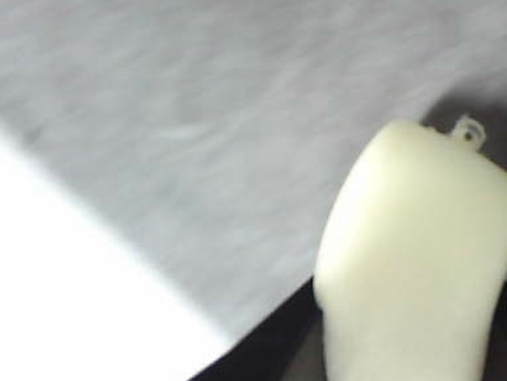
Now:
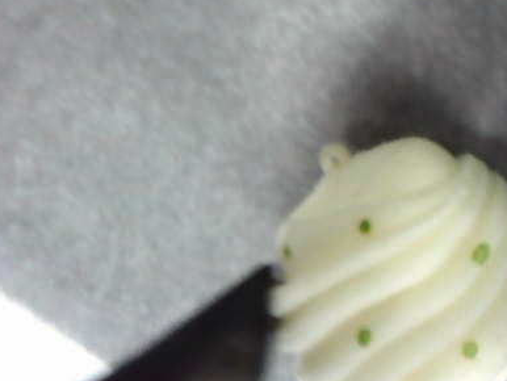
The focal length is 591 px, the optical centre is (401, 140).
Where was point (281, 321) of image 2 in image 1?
moved
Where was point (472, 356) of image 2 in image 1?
out of view
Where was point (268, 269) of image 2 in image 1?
on the gripper
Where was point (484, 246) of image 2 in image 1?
out of view
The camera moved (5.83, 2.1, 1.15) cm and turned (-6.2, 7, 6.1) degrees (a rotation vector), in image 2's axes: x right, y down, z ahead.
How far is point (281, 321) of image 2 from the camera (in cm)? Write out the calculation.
Same point in image 1: it moved, so can't triangulate
Estimated depth ≈ 10.6 cm
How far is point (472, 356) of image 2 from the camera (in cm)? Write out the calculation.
Same point in image 1: out of view, so can't triangulate
Estimated depth ≈ 9.7 cm
